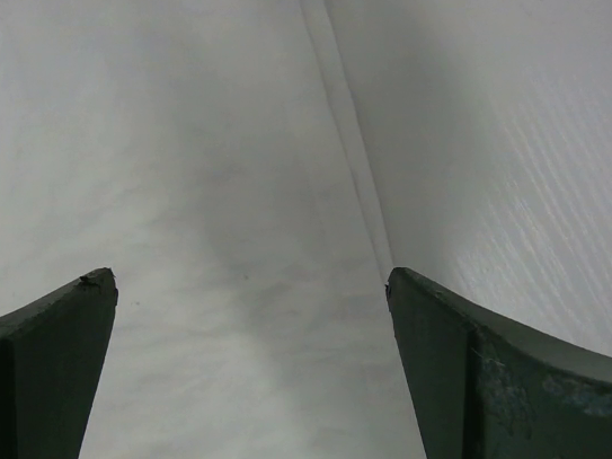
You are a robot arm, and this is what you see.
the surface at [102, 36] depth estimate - 23.5 cm
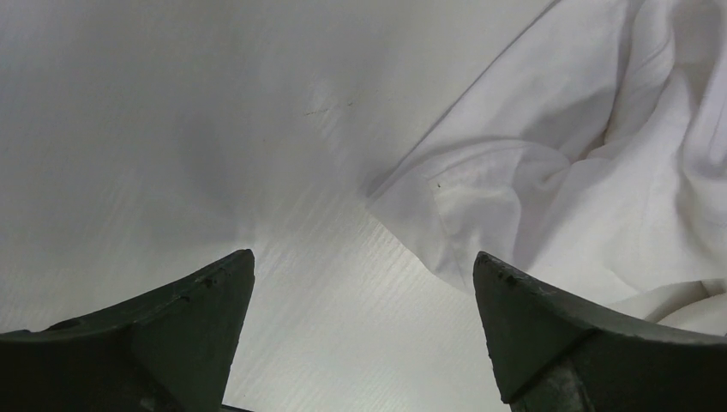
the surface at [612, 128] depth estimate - 17.7 cm
